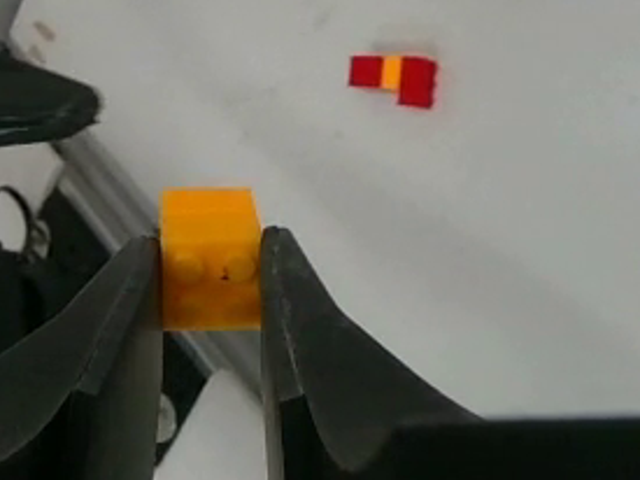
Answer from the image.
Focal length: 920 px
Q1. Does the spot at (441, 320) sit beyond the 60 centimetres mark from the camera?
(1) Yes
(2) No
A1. 2

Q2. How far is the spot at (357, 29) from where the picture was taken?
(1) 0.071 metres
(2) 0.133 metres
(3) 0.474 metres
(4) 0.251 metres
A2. 3

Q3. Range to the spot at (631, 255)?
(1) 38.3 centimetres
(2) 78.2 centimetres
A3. 1

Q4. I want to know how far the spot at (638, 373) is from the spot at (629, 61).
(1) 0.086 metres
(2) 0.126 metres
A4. 2

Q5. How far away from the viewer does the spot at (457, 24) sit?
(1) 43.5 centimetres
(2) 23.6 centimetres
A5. 1

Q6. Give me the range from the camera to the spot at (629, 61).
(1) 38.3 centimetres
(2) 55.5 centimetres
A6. 1

